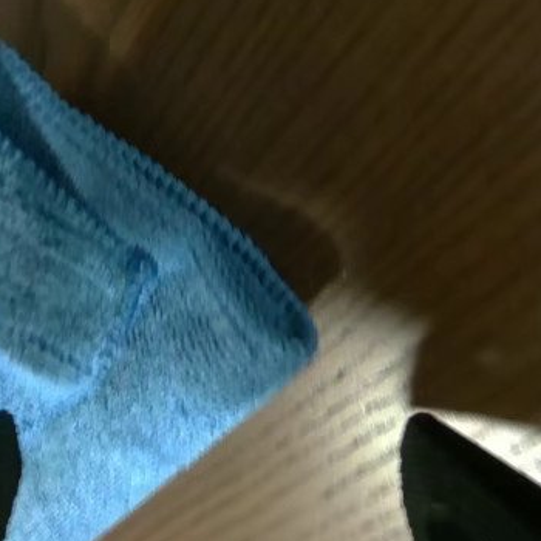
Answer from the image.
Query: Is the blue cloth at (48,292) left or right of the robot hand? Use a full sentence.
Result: To bring the tool in line with the blue cloth at (48,292), nudge it left.
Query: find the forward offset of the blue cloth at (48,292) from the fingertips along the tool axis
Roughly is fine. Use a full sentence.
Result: The approach-axis offset between the TCP and the blue cloth at (48,292) is 2 centimeters.
